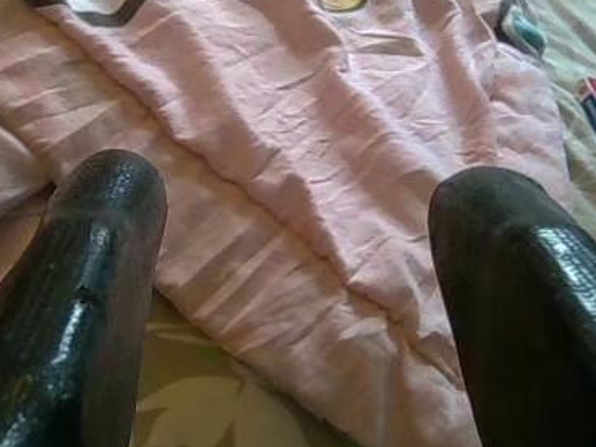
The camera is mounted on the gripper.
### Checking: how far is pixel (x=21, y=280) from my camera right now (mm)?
66

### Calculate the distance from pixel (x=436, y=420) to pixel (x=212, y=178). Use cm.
13.2

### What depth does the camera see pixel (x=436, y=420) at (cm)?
26.2

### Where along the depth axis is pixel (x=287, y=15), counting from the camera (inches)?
14.7

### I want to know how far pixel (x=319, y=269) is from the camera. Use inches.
10.9

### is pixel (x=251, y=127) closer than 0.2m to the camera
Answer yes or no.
No.

